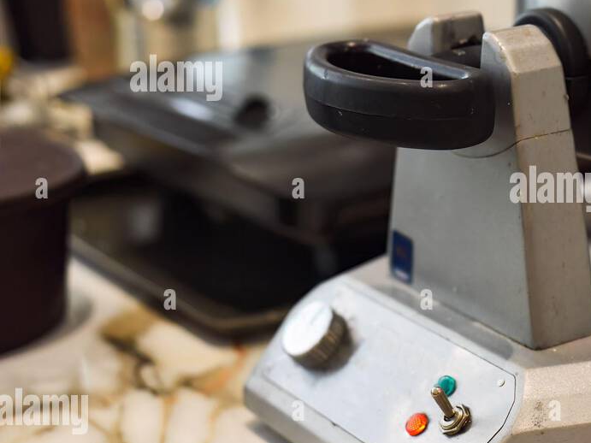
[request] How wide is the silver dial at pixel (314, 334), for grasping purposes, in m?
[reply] The span of the silver dial at pixel (314, 334) from edge to edge is 0.034 m.
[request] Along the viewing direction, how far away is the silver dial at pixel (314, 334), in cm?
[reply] From the lens, the silver dial at pixel (314, 334) is about 104.1 cm away.
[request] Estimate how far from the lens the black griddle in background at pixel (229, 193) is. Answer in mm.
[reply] The black griddle in background at pixel (229, 193) appears at a camera distance of 1210 mm.
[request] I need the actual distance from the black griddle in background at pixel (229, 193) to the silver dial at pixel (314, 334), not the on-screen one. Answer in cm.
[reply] The real-world distance between the black griddle in background at pixel (229, 193) and the silver dial at pixel (314, 334) is approximately 20.0 cm.
